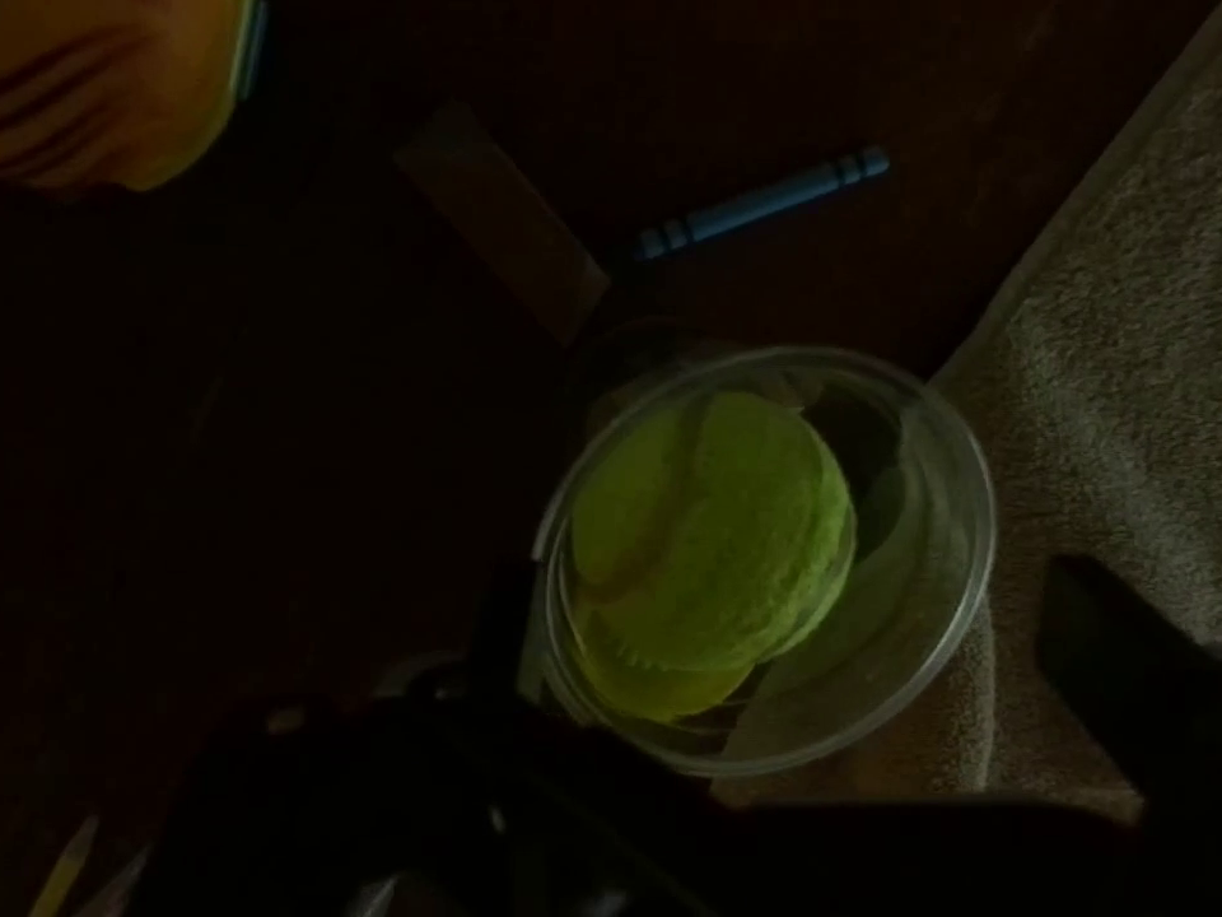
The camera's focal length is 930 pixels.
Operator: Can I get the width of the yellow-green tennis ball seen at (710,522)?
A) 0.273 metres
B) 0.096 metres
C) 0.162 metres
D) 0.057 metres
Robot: D
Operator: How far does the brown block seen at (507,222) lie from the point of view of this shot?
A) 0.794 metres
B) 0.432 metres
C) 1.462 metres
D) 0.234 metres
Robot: D
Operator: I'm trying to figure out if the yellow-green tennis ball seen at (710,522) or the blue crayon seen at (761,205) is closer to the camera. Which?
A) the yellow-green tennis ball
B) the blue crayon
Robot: A
